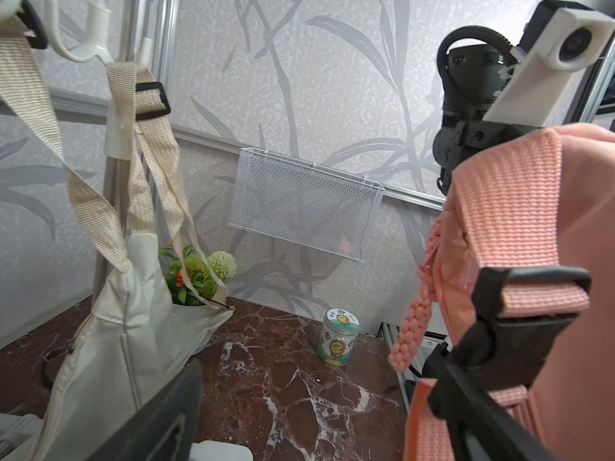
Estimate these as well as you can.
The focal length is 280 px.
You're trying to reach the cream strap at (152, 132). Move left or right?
left
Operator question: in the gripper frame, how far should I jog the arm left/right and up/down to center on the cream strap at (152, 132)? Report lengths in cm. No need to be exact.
left by 16cm, then up by 3cm
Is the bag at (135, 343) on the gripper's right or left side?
left
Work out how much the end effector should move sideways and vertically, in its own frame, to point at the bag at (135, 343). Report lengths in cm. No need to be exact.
left by 17cm, then down by 12cm
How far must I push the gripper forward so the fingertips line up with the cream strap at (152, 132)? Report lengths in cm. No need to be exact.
about 22cm
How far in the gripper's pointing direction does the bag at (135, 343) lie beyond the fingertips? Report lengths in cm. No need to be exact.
about 12cm
